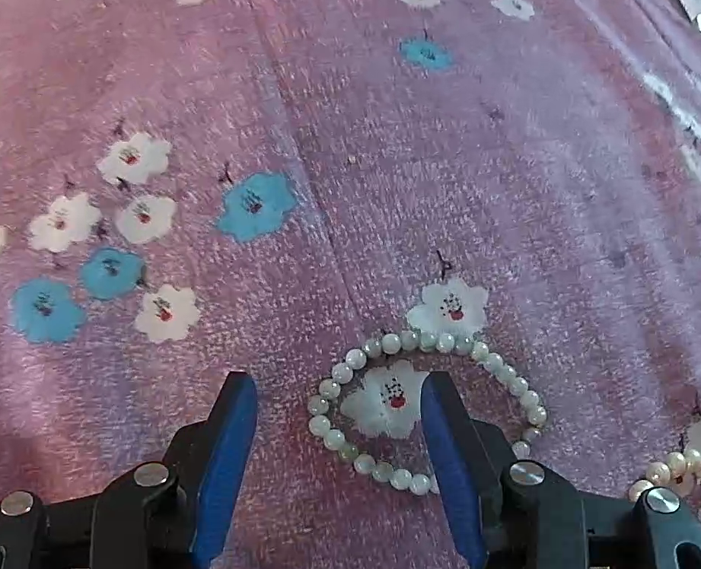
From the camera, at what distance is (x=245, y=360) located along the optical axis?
0.438 feet

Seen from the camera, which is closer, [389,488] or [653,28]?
[389,488]

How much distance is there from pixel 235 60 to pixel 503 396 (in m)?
0.163

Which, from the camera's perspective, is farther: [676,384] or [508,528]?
[676,384]

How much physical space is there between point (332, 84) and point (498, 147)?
7.0 cm

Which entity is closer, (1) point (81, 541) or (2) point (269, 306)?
(1) point (81, 541)

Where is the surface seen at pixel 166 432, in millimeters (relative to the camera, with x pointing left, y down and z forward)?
(53, 43, 123)

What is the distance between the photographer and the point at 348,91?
173 millimetres

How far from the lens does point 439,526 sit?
122 millimetres

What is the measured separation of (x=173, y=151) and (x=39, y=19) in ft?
0.450

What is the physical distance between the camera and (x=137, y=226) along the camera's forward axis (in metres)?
0.144

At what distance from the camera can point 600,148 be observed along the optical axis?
0.587 feet

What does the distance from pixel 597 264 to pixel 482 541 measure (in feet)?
0.413

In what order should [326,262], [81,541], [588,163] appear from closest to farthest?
[81,541] → [326,262] → [588,163]

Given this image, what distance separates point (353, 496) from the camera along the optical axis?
12.3cm

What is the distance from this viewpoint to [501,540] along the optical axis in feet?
0.215

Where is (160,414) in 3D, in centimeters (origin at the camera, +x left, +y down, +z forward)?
(5.5, 3.8, 12.4)

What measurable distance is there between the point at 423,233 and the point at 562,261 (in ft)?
0.174

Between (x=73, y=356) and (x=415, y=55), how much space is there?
0.177 metres

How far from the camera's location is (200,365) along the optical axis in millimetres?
131

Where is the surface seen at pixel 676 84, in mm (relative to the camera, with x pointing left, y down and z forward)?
(-192, -114, 207)

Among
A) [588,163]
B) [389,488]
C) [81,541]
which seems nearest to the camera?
[81,541]

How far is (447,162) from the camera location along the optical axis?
16.6cm
